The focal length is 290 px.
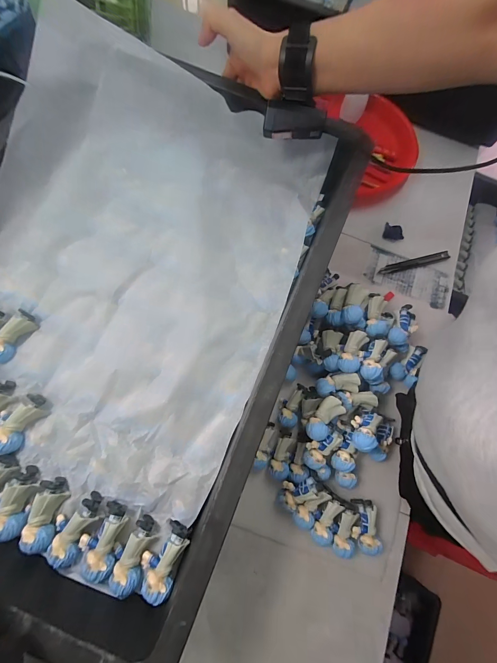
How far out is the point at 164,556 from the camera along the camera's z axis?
0.28m

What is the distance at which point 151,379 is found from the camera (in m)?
0.33

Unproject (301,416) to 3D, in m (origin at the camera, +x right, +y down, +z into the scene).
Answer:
(0.074, 0.119, 0.411)

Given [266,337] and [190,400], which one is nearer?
[190,400]

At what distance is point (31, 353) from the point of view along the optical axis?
0.33 meters

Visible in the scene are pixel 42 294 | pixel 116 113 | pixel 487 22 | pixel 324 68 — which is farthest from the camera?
pixel 116 113

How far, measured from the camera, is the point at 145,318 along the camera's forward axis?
34.8 centimetres

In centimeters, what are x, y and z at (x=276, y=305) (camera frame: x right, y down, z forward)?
(3.5, -3.2, 36.3)

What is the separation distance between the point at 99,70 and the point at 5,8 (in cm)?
36.8

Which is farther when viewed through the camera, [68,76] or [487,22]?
[68,76]

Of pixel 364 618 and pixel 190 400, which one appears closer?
pixel 190 400

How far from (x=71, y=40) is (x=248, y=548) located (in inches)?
26.87

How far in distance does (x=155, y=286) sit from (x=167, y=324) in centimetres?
5.1

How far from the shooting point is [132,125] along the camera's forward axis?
403 millimetres

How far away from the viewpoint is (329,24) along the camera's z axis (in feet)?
0.94

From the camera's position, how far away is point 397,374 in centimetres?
43.8

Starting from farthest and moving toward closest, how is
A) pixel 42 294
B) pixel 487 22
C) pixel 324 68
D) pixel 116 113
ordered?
pixel 116 113
pixel 42 294
pixel 324 68
pixel 487 22

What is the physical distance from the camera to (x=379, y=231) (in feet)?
1.74

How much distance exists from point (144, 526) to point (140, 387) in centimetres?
13.3

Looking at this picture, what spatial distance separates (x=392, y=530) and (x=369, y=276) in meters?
0.38

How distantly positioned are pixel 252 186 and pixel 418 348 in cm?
33.8

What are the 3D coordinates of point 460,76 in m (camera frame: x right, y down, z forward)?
(0.196, -0.236, 0.273)

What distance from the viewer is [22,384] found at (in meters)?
0.32
